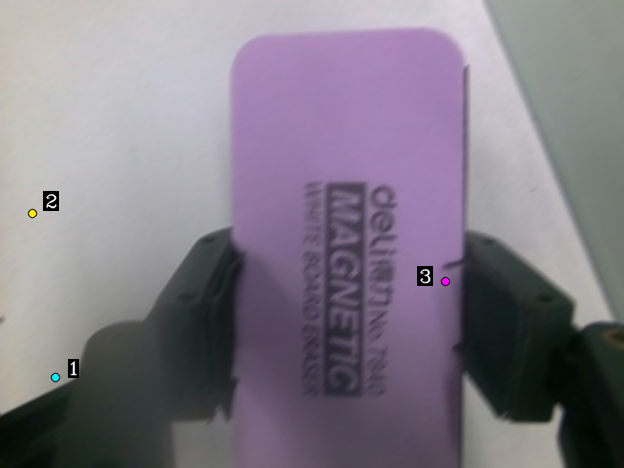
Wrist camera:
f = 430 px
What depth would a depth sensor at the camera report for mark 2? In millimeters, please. 145 mm
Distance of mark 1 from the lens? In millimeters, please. 131 mm
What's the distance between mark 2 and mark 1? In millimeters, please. 57 mm
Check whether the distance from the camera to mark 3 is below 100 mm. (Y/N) Y
